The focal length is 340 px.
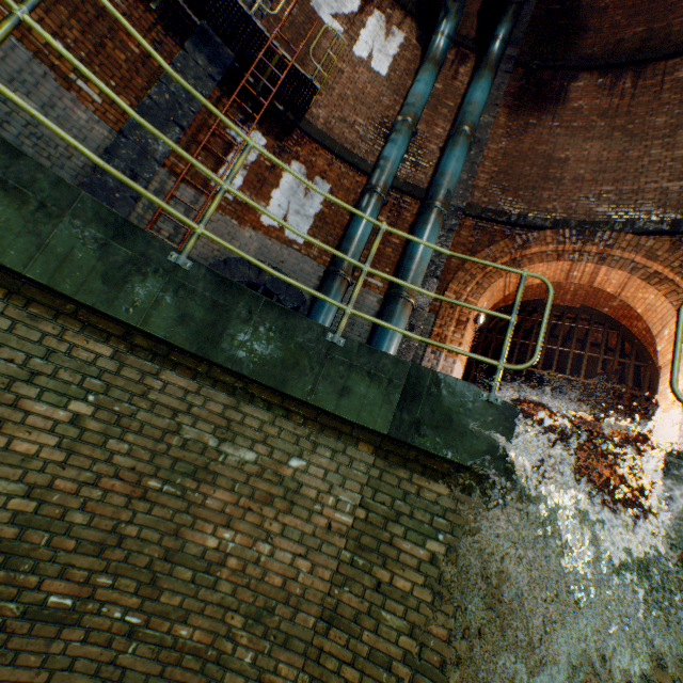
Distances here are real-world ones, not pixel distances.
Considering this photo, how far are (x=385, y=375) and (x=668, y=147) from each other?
331 inches

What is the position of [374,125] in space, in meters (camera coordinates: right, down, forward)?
(0.76, -5.03, 7.95)

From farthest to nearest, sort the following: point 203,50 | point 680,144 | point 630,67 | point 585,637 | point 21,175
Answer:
point 630,67 > point 680,144 > point 203,50 > point 585,637 > point 21,175

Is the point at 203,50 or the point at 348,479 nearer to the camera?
the point at 348,479

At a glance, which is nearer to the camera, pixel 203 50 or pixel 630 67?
pixel 203 50

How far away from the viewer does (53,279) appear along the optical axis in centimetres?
228

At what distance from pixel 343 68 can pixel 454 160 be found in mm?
3412

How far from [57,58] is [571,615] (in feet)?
27.9

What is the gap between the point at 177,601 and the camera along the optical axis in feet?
8.91

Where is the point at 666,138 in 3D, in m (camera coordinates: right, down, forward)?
(6.66, -4.17, 7.00)

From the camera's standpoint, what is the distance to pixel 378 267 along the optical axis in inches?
283

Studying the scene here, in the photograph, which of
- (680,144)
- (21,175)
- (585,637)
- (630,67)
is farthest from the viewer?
(630,67)

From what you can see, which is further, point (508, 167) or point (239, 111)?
point (508, 167)

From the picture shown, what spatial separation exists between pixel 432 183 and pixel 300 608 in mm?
7614

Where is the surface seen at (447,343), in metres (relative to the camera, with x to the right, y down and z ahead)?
(2.10, 0.03, 6.76)

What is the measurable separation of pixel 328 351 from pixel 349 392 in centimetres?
41

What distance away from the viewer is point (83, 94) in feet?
16.4

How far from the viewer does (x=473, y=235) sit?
746cm

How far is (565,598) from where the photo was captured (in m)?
2.56

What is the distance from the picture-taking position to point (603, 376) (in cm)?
1044

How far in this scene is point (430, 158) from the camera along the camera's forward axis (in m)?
8.07

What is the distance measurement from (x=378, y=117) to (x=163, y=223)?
5.53 meters

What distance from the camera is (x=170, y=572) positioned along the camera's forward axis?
274cm
